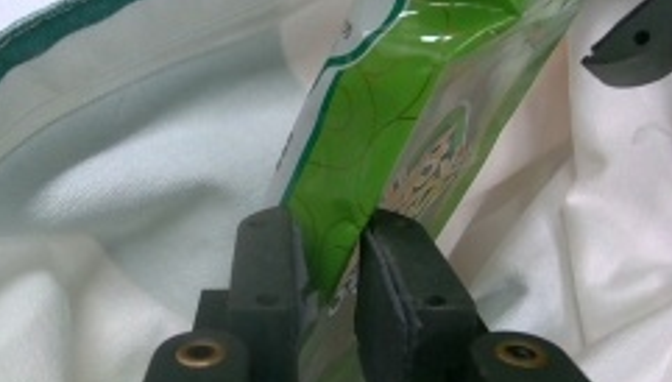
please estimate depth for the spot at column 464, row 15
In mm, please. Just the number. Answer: 98
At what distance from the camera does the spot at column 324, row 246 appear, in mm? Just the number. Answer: 103
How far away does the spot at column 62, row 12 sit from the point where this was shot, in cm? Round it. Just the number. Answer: 14
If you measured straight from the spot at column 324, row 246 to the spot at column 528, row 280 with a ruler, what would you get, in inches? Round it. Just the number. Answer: 4
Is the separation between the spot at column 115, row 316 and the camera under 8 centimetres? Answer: no
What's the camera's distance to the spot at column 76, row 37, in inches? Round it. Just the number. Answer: 6
